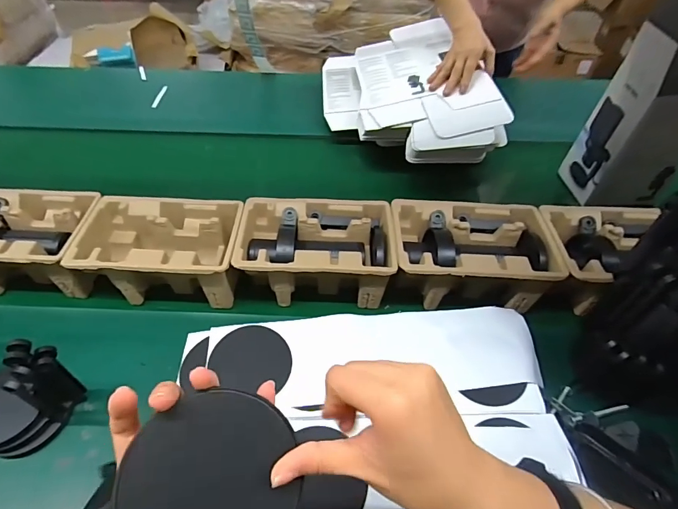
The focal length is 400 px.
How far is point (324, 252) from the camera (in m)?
0.564
